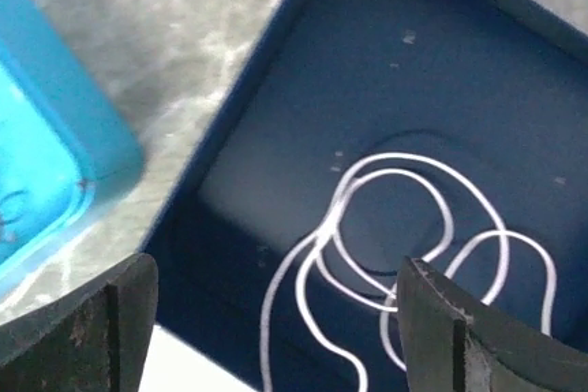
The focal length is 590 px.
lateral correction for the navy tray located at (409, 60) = right: 5.5 cm
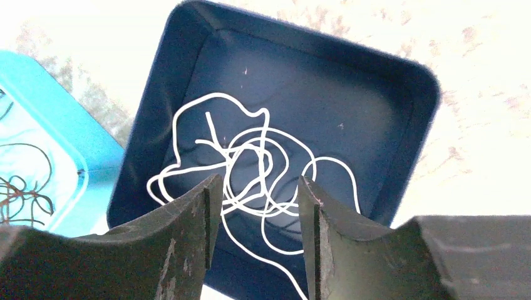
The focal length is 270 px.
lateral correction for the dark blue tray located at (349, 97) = right: 6.9 cm
